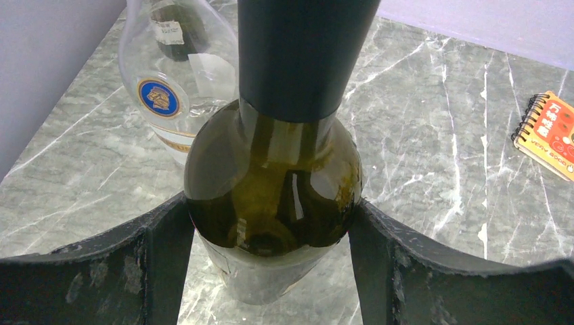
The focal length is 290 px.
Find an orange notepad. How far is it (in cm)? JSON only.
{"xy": [543, 137], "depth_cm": 35.9}
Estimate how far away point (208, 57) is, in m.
0.175
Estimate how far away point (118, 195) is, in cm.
29.7
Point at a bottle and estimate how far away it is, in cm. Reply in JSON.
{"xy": [273, 186], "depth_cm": 9.4}
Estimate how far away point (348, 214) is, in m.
0.116
